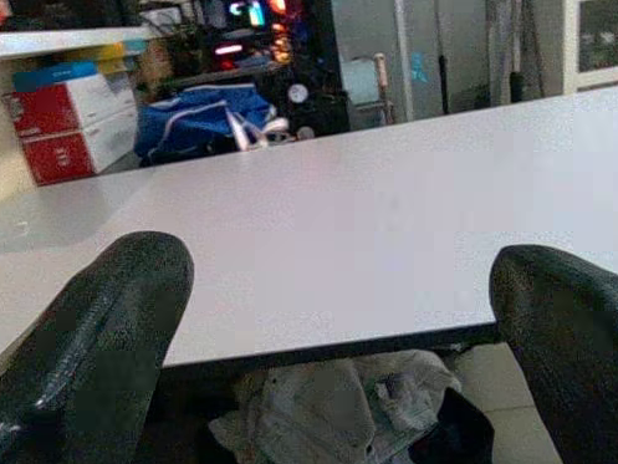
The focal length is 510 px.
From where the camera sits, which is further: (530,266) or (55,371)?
(530,266)

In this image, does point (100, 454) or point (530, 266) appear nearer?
point (100, 454)

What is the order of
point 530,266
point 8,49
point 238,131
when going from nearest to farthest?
point 530,266, point 8,49, point 238,131

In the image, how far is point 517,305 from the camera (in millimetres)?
95

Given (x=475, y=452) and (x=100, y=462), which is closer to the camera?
(x=100, y=462)

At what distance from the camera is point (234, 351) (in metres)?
0.360

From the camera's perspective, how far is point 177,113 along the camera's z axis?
39.86 inches

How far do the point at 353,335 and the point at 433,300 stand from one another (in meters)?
0.067

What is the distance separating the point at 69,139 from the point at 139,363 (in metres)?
1.060

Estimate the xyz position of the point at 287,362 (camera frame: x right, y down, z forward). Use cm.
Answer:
(-1.5, 9.2, 35.7)

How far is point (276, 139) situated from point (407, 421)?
62.4 cm

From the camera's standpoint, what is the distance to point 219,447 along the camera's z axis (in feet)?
3.066

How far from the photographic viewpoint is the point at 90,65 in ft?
3.519

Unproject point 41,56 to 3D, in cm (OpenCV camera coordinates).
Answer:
(-61.0, -40.0, 110.9)

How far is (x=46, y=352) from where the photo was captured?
0.062 metres

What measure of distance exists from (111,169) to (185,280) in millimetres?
1066

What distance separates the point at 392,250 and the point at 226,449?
638mm

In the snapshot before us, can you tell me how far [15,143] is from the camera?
1005mm

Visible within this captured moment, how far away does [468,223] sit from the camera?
1.603ft

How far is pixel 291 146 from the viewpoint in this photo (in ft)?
3.106

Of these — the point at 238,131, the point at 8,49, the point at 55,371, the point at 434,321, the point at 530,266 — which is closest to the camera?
the point at 55,371

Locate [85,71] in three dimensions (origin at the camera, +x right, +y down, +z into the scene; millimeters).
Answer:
(-482, -345, 1051)

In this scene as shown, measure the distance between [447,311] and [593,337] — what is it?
0.293 meters
